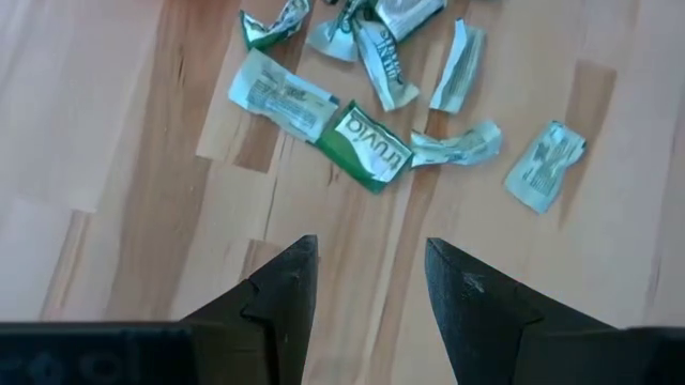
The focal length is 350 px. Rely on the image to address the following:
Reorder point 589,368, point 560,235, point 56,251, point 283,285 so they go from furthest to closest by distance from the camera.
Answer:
point 560,235 → point 56,251 → point 283,285 → point 589,368

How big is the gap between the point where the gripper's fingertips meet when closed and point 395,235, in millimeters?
110

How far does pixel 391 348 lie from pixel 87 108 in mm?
230

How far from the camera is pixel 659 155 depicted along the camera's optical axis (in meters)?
0.243

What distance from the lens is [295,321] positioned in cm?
7.9

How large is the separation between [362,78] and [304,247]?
0.498 feet

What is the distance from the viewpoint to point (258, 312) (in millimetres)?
63

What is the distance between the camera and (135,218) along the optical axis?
19.9 cm

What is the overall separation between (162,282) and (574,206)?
0.873 ft

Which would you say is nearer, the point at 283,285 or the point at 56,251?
the point at 283,285

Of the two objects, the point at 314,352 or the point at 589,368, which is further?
the point at 314,352

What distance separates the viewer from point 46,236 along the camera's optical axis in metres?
0.193

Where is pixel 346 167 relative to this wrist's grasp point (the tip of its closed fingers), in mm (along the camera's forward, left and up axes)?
(104, 9, 37)

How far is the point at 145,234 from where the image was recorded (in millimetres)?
200

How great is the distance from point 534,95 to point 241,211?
0.208m

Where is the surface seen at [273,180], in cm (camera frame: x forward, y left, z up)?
(21.0, 4.3, 1.0)

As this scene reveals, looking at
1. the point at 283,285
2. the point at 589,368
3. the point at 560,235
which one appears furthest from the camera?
the point at 560,235

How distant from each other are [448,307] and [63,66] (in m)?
0.244

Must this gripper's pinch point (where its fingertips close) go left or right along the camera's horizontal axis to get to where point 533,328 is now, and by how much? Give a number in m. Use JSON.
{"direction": "right", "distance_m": 0.022}

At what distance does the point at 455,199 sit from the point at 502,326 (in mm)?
163

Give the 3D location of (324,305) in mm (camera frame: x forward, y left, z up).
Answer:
(209, 12, -66)

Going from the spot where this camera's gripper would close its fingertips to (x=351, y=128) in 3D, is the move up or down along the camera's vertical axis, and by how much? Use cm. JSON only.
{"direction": "up", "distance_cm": 6.0}

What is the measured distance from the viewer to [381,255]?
0.705ft

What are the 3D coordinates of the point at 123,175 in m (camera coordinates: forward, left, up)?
(0.200, 0.129, 0.012)

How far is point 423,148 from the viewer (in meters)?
0.216

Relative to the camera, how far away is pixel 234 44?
8.37 inches

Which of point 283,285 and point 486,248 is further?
point 486,248
